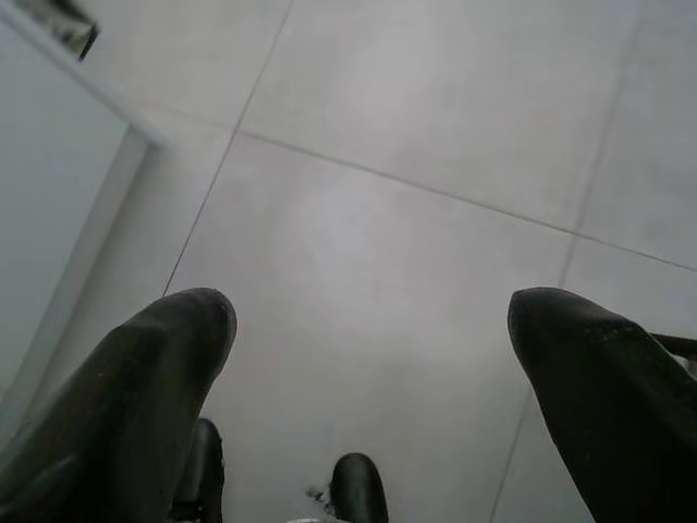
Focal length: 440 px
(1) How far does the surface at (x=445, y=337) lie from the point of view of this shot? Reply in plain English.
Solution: It's about 644 millimeters away.
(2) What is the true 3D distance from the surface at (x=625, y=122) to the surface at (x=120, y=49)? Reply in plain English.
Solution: About 893 millimeters, straight-line.
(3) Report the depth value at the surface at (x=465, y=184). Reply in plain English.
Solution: 683 millimeters, roughly.
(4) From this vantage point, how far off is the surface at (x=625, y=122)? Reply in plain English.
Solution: 699 millimeters from the camera.
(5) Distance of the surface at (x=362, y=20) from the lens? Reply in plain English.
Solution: 781 millimeters, roughly.
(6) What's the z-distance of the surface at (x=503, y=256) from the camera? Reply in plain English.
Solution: It's 656 millimeters away.
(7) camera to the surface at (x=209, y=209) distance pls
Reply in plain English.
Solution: I'd say 721 millimeters.
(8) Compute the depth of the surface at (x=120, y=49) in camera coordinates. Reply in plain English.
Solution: The surface at (x=120, y=49) sits about 821 millimeters away.
